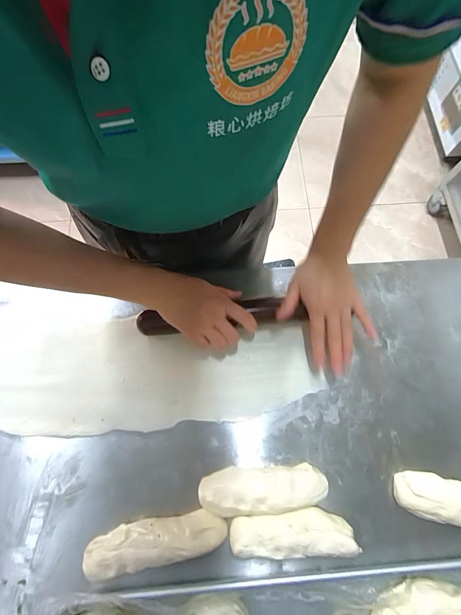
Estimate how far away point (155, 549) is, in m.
0.35
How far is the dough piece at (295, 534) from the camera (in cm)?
37.5
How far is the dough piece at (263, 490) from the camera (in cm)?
38.6
